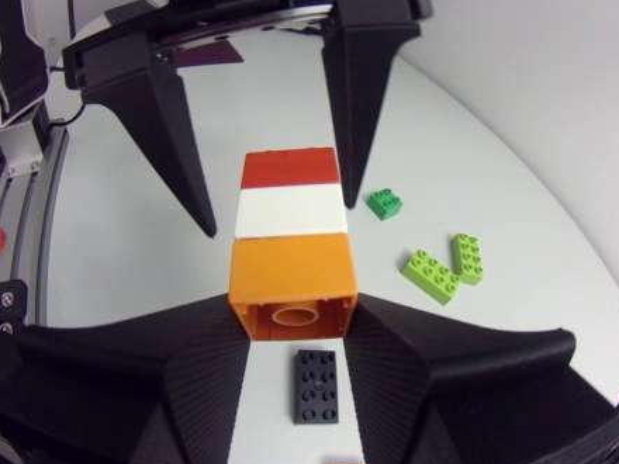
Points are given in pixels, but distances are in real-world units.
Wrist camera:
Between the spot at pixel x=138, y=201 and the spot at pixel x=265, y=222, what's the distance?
~30.4 cm
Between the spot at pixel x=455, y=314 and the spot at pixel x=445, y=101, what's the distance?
~59.8 cm
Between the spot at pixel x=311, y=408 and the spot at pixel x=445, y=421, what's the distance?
~21.7 cm
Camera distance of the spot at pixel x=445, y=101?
~70.9 cm
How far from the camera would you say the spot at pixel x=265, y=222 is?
~8.6 cm
